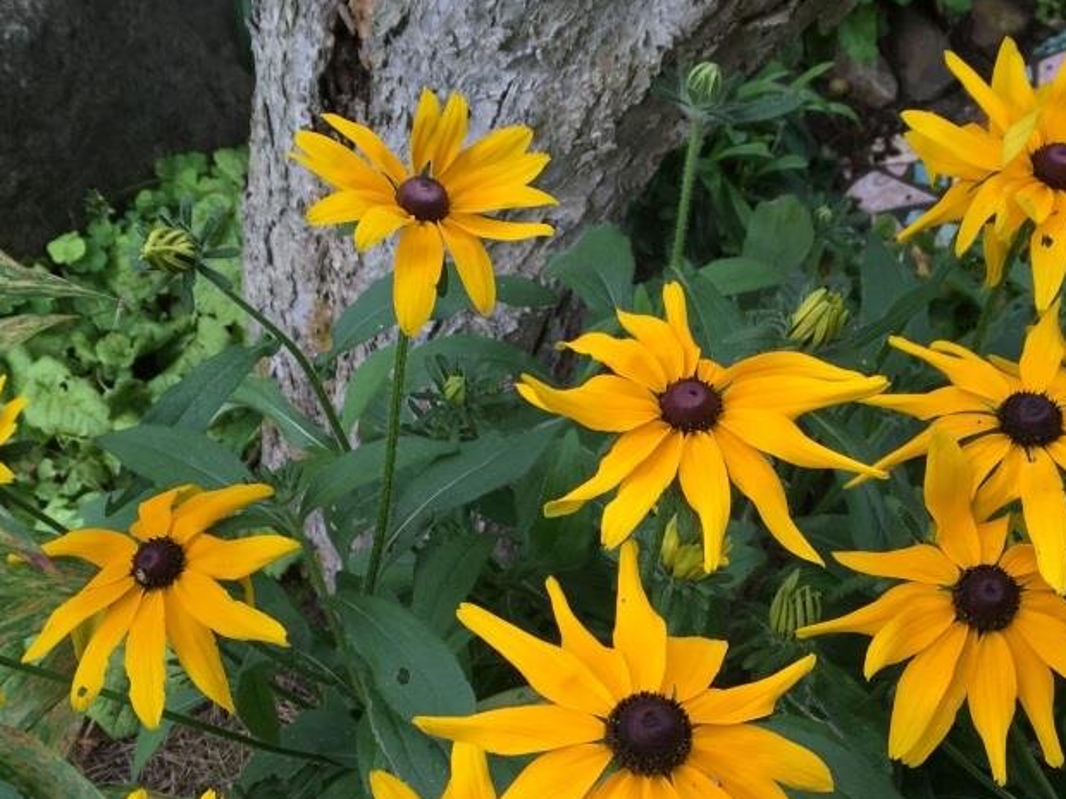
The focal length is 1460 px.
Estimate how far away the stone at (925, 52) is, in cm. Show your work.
Endpoints: (916, 12), (924, 105)
Physical size ~ 8.9 cm
Size in pixels = sqrt((924 - 916)**2 + (105 - 12)**2) = 93 px
Distance = focal length * physical size / size in pixels = 1460 * 8.9 / 93 = 139.7 cm
